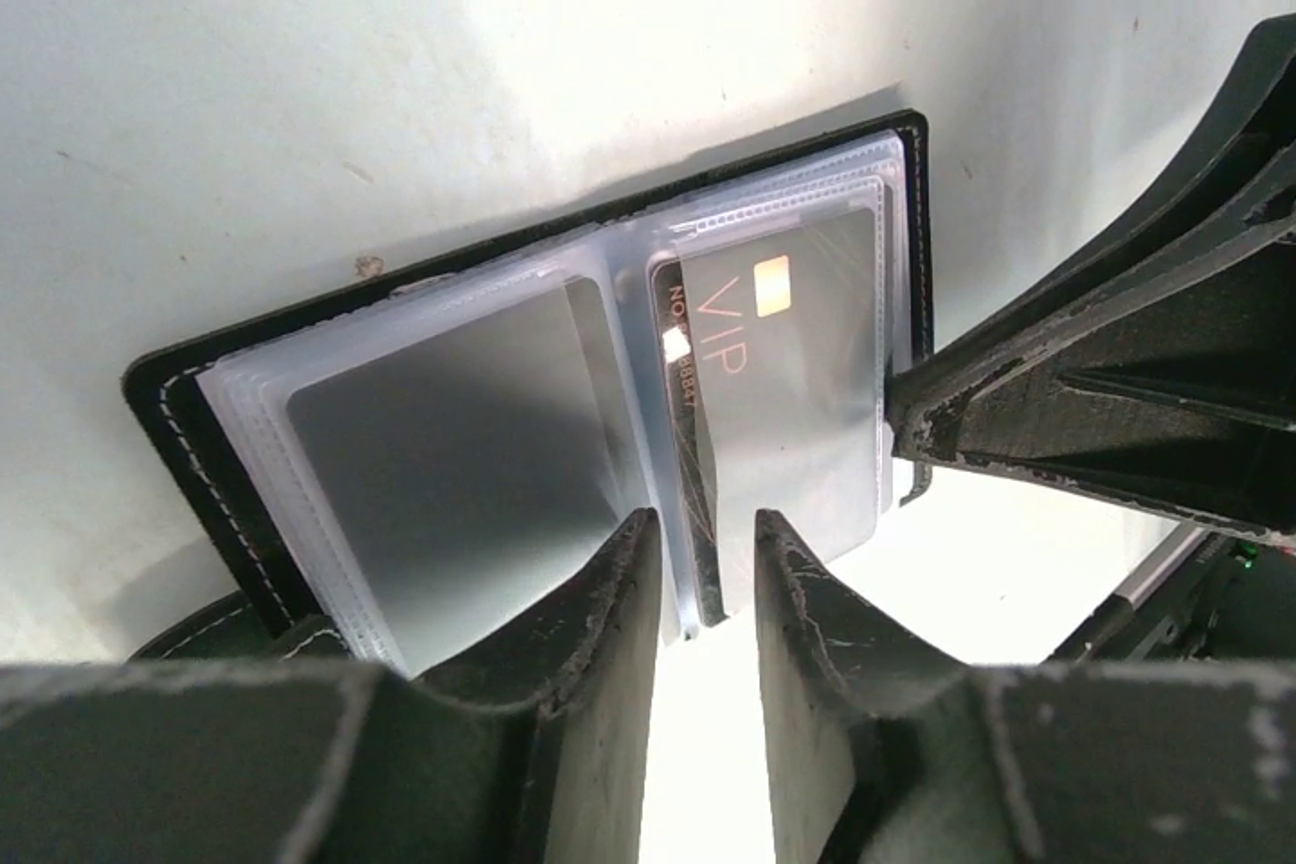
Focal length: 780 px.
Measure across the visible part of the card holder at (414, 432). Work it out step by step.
True size ≈ 16.0 cm
Edge pixels: (223, 554), (929, 331)
Size in pixels = √((929 − 223)² + (554 − 331)²) = 740 px
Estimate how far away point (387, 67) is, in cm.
11.6
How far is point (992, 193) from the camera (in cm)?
20.3
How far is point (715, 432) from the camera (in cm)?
16.5
